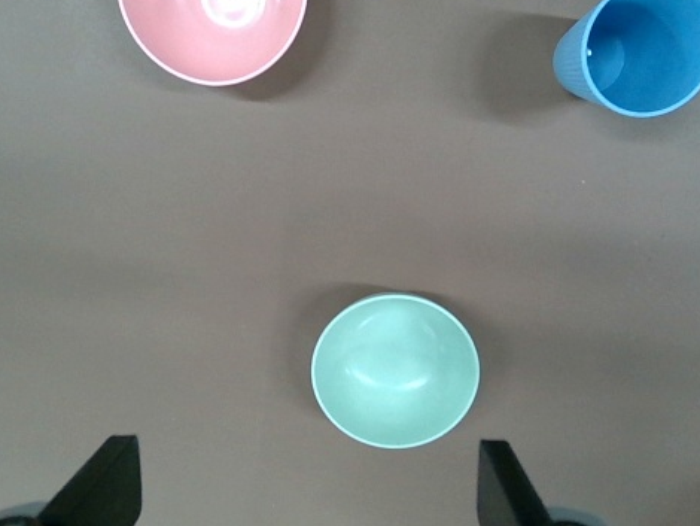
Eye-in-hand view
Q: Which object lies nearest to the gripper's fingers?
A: The green bowl is the nearest object to the gripper's fingers.
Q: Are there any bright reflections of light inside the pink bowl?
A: Yes, there is a bright white reflection inside the pink bowl, near the top edge of the photo.
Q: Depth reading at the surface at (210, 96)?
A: roughly 467 mm
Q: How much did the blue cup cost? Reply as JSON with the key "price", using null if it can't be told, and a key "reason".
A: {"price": null, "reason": "The photo doesn't show what the cup cost."}
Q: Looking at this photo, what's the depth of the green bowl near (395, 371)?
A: roughly 519 mm
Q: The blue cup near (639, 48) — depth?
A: roughly 417 mm
